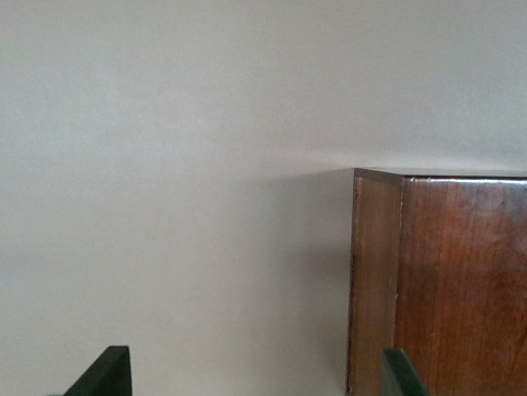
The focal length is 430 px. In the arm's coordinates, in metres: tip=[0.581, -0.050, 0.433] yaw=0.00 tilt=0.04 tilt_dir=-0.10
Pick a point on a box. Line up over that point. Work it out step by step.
Box: at (507, 304)
Where the gripper would land: (263, 225)
Offset right in the image ≈ 0.234 m
Offset up in the image ≈ -0.054 m
Image right, in the arm's axes = (cos(yaw), sin(yaw)) = (cos(0.00), sin(0.00)) = (1.000, 0.000)
Image up, in the arm's axes = (-sin(yaw), cos(yaw)) = (0.000, 1.000)
Move = offset right · image right + offset up · image up = 0.234 · (1.000, 0.000) + (-0.054) · (0.000, 1.000) = (0.234, -0.054) m
New position = tip + move = (0.581, -0.050) + (0.234, -0.054) = (0.815, -0.104) m
Distance to move = √(0.234² + (-0.054)²) = 0.240 m
Lined up before moving (within 0.02 m)? 0.240 ≥ 0.02, so no
